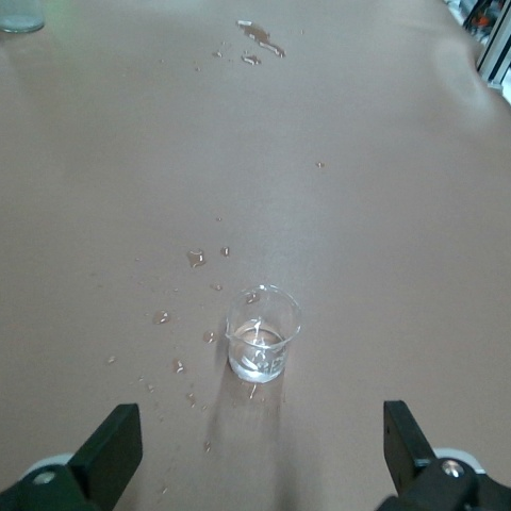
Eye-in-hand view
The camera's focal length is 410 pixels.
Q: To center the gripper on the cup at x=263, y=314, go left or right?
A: Left.
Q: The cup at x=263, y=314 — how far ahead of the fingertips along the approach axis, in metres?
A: About 0.182 meters.
